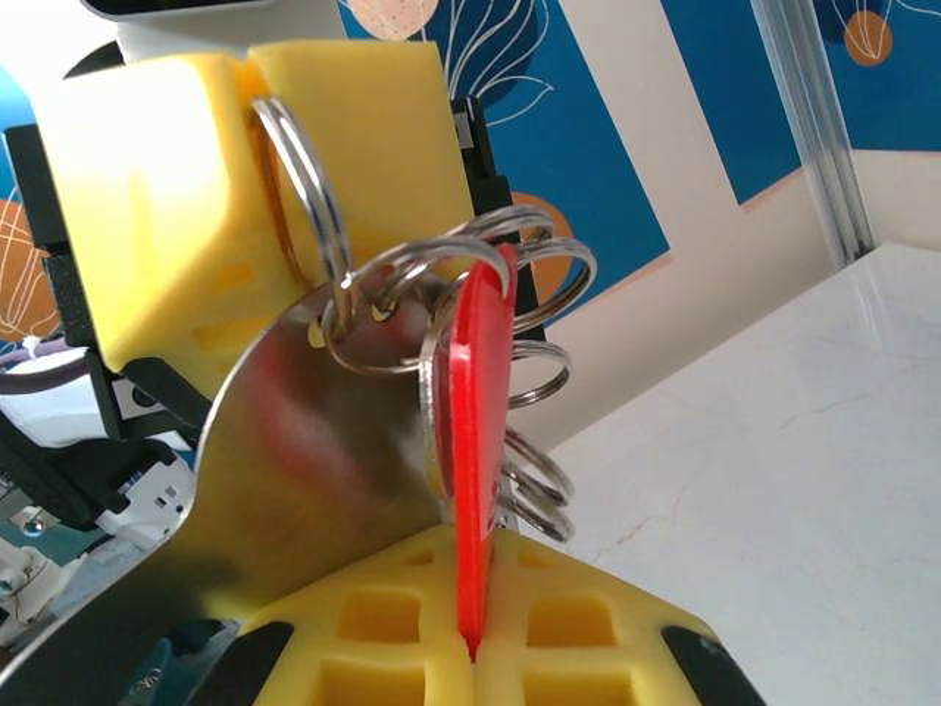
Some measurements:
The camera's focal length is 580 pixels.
the red-headed key @ (481, 337) camera range:
2.4 inches.
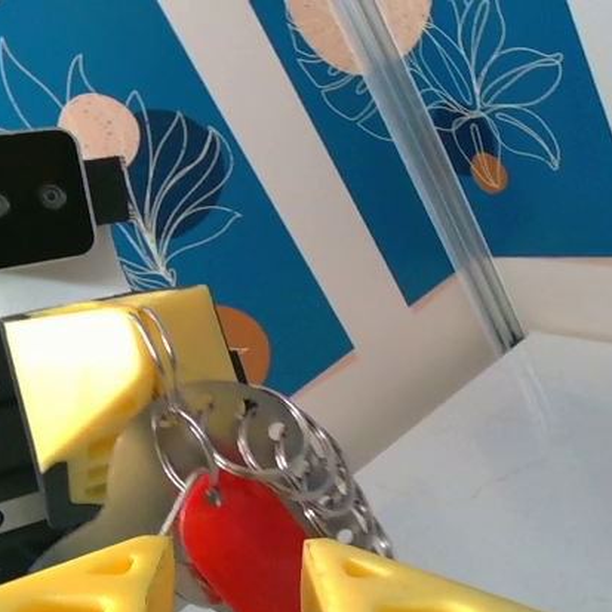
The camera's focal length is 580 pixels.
the red-headed key @ (240, 537) camera range:
4.3 inches.
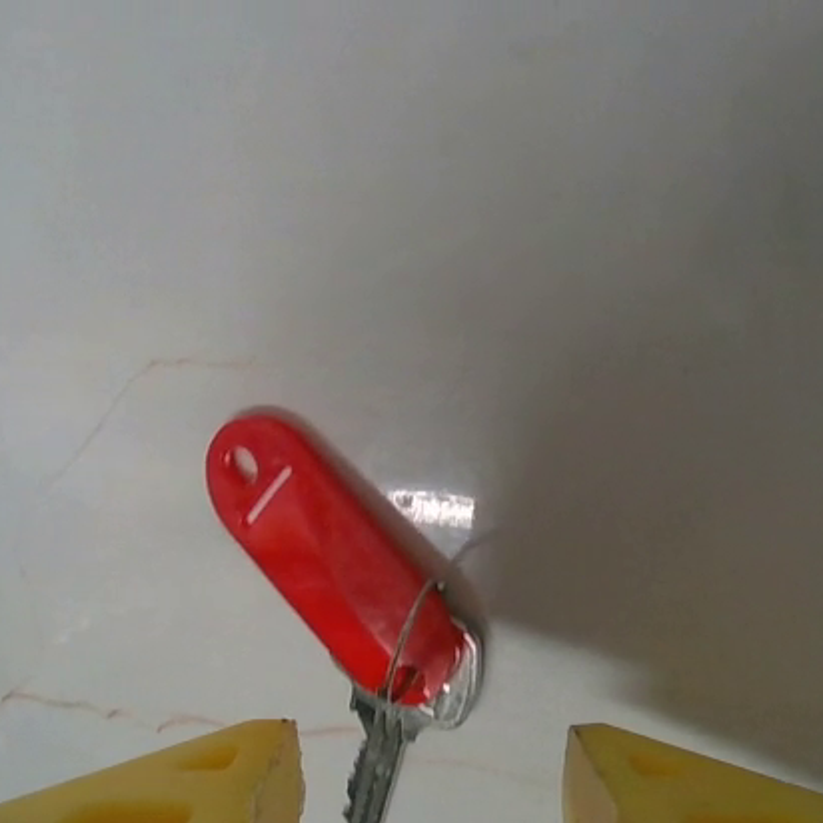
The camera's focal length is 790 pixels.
the red-headed key @ (316, 540) camera range:
4.3 inches.
